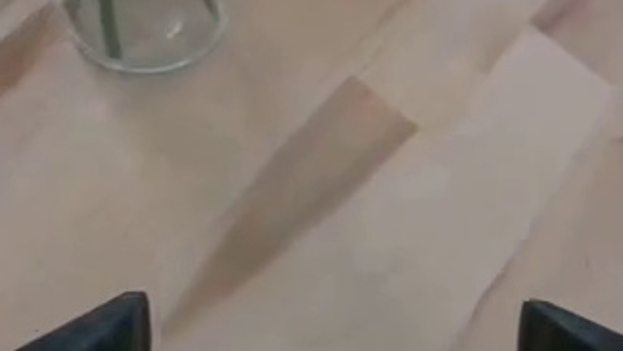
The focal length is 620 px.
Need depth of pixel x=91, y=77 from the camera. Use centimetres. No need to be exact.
21 centimetres
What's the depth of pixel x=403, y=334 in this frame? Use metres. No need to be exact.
0.19 metres
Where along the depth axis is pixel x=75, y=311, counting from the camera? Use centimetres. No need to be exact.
18 centimetres
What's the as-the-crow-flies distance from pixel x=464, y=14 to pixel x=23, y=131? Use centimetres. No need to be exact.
17 centimetres
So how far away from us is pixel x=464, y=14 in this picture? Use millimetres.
248 millimetres
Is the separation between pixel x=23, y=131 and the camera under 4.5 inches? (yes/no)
No
